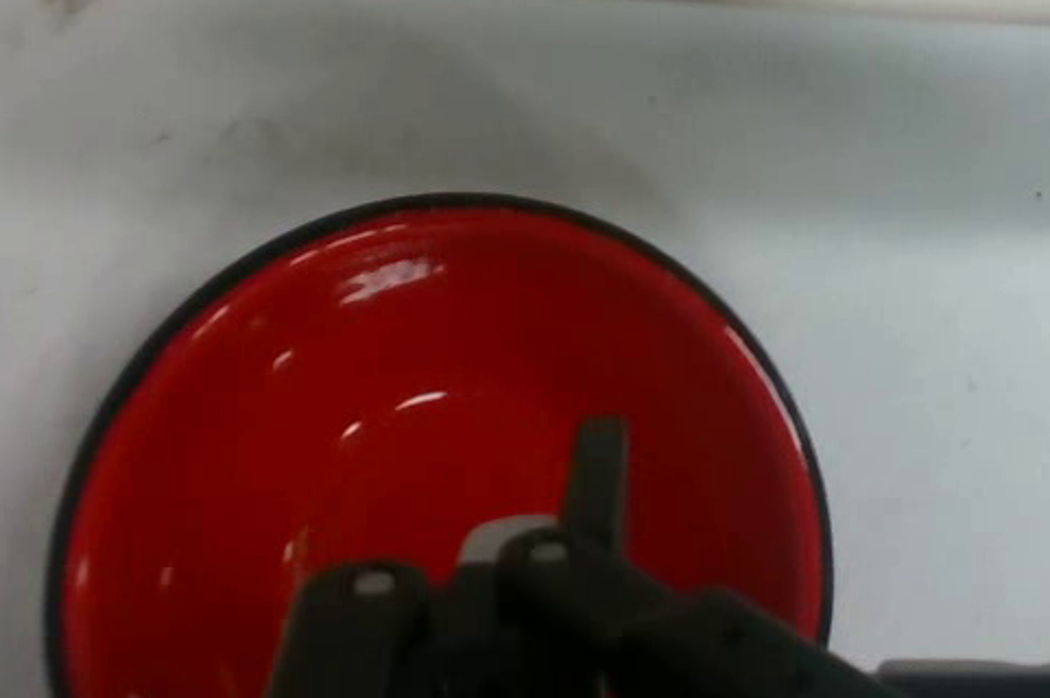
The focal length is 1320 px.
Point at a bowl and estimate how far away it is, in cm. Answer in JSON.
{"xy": [387, 435], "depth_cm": 32.0}
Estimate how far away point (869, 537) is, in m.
0.347
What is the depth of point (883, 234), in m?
0.358
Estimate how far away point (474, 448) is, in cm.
32.3
